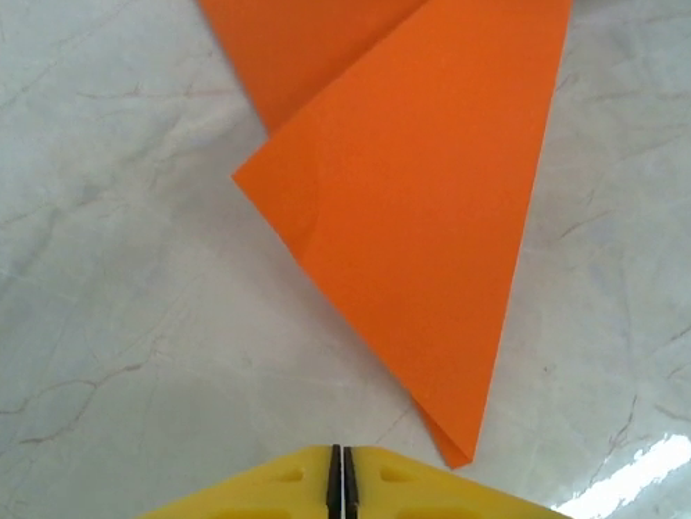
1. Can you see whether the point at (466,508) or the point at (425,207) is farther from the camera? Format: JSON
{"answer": "point at (425,207)"}
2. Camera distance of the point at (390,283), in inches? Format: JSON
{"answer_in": 5.6}
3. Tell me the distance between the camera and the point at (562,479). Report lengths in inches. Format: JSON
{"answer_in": 5.3}
